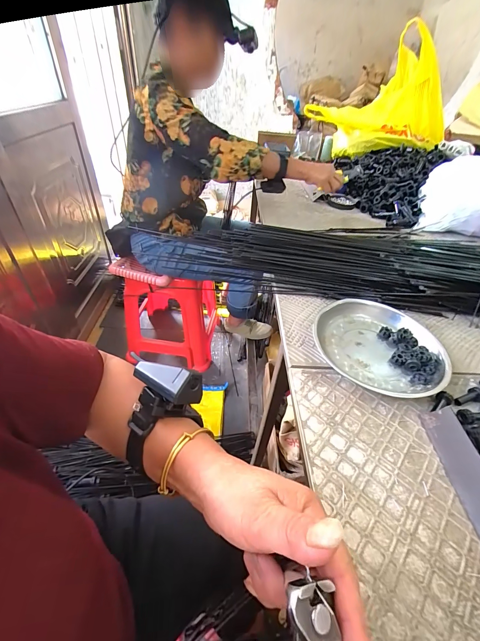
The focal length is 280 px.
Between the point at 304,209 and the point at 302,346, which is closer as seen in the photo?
the point at 302,346

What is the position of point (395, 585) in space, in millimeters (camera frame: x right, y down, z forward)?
(127, 217, 232)

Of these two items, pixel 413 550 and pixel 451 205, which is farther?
pixel 451 205

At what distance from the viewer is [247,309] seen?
1.190 m

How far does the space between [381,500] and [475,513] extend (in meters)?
0.089

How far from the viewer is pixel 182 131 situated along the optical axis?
78.8 cm

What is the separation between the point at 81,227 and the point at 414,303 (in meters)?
1.774

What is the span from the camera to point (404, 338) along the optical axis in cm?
44.5

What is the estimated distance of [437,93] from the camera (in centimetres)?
102.4

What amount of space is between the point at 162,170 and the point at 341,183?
1.854ft

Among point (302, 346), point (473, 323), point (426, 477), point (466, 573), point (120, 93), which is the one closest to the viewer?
point (466, 573)

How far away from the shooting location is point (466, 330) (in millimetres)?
498

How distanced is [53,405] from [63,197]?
1489mm

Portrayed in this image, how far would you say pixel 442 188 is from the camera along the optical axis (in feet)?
2.844

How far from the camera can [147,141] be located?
89.5 cm

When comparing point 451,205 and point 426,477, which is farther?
point 451,205

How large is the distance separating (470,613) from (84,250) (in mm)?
1996

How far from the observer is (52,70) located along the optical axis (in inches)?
52.45

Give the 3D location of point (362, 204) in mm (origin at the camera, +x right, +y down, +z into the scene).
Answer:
(393, -374, 910)

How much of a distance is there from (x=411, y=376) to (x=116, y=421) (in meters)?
0.380

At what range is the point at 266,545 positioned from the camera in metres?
0.158

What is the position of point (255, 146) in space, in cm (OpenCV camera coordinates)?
(4.3, -47.2, 76.9)

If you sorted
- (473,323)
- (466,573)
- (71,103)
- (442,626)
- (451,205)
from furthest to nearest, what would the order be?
(71,103)
(451,205)
(473,323)
(466,573)
(442,626)
